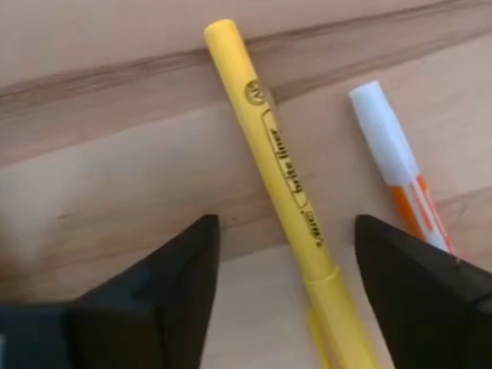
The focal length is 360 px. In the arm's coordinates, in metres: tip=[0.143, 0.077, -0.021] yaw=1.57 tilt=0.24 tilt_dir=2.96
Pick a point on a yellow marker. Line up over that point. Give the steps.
Yellow marker: at (330, 297)
Spot straight below the gripper: (291, 234)
Error right in the picture ≈ 0.010 m
Error up in the picture ≈ -0.016 m
Picture right, in the arm's axes = (cos(yaw), sin(yaw)) = (cos(1.57), sin(1.57)) = (0.001, 1.000)
Picture up, in the arm's axes = (-sin(yaw), cos(yaw)) = (-1.000, 0.001)
Move = error right × picture right + error up × picture up = 0.010 × (0.001, 1.000) + (-0.016) × (-1.000, 0.001) = (0.016, 0.010) m
New position = tip + move = (0.143, 0.077) + (0.016, 0.010) = (0.159, 0.087) m
Length of the move = √(0.016² + 0.010²) = 0.019 m
Lined up to begin with (within 0.02 m)? 0.019 < 0.02, so yes
